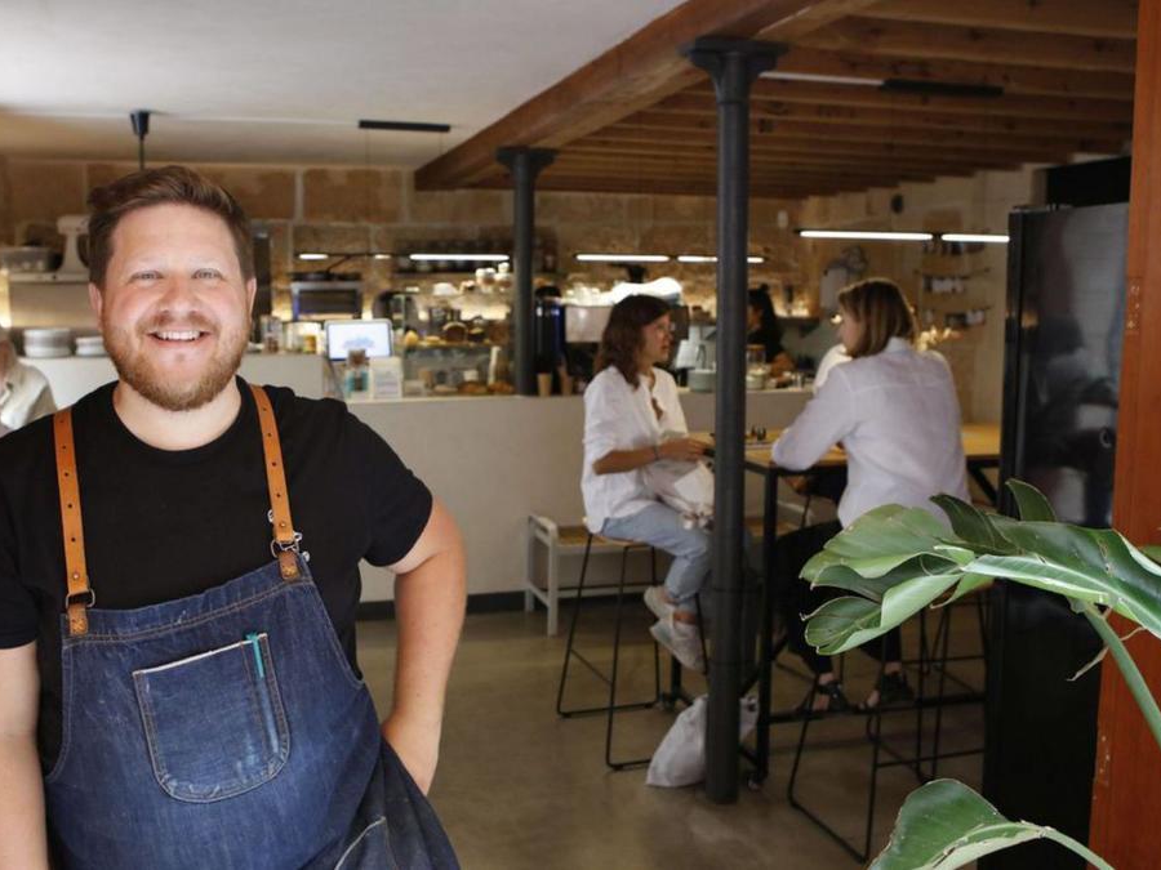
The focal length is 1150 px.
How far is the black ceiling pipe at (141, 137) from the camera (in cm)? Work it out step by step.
Opposite edges: (145, 109), (139, 169)
Actual span ≈ 33.6 cm
Span in the image = √((145 - 139)² + (169 - 109)²) = 60 px
Distance = focal length × actual span / span in the image = 1150 × 33.6 / 60 = 644.0 cm
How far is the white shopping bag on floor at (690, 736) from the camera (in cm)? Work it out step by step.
Opposite edges: (651, 786), (751, 695)
Actual span ≈ 42.5 cm
Span in the image = √((751 - 651)² + (786 - 695)²) = 135 px
Distance = focal length × actual span / span in the image = 1150 × 42.5 / 135 = 362.0 cm
